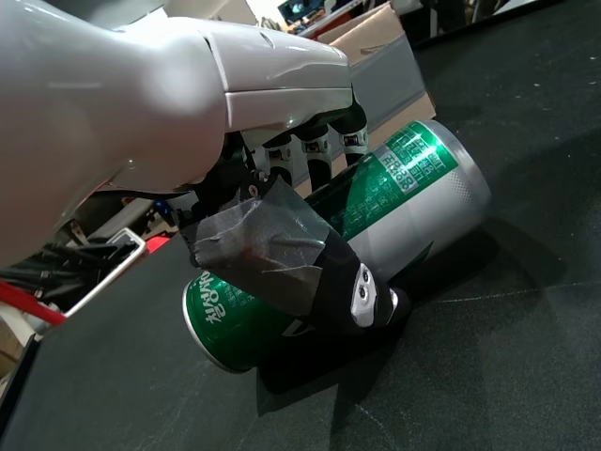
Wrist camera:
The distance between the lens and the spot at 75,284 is 1.036 m.
